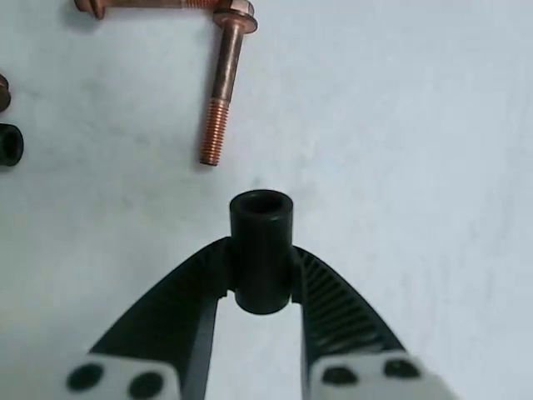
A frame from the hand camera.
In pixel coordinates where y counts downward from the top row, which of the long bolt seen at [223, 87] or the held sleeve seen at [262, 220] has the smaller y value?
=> The long bolt.
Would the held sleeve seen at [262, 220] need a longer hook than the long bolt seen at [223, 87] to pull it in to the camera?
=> No.
